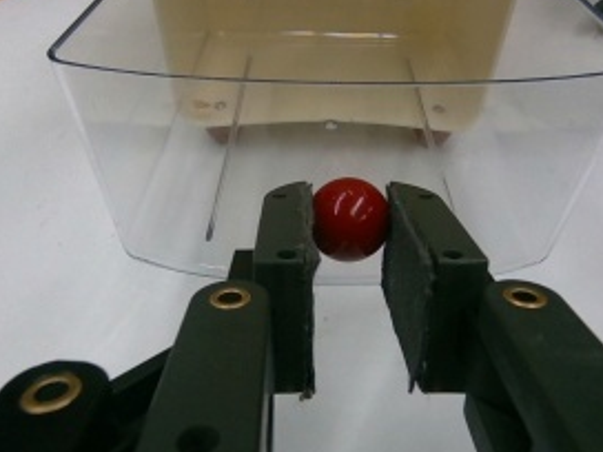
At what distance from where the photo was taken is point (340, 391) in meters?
0.141

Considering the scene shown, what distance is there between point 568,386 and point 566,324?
0.55 inches

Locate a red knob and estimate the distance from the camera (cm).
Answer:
(349,218), 10.2 cm

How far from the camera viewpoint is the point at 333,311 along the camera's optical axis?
0.524 feet

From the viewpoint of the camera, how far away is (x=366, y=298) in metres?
0.164

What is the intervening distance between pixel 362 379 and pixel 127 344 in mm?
74

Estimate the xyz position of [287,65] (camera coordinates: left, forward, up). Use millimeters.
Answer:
(8, 283, 93)

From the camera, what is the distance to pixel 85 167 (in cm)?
21.3

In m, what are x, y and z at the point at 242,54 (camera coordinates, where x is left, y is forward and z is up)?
(0.035, 0.294, 0.104)

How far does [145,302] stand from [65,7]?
0.263 metres

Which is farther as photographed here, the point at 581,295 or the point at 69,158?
the point at 69,158

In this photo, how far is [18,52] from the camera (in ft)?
0.940

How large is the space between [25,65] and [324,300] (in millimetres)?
231

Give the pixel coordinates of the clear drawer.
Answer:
(178, 116)

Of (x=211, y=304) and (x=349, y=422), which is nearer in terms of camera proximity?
(x=211, y=304)

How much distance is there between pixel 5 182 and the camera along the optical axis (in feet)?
0.676

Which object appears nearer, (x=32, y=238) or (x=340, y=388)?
(x=340, y=388)

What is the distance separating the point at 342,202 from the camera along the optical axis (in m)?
0.103

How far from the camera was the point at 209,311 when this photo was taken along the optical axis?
70 mm
